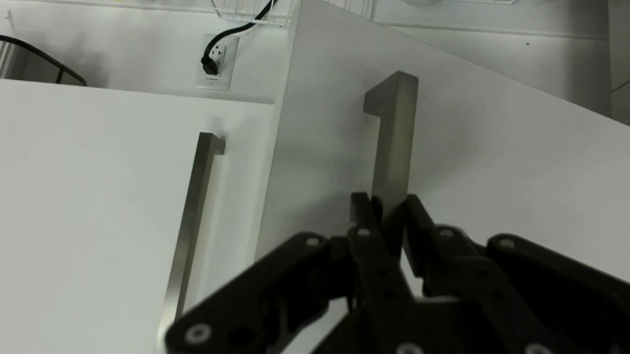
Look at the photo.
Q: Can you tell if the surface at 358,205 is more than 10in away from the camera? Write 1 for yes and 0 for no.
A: 0
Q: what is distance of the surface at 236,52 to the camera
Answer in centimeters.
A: Roughly 73.7cm
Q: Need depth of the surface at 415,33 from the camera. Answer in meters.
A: Roughly 0.710m
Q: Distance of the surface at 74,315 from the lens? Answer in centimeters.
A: Roughly 32.9cm
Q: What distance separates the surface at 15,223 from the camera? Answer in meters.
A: Roughly 0.351m
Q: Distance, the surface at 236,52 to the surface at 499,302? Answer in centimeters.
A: Roughly 74.2cm
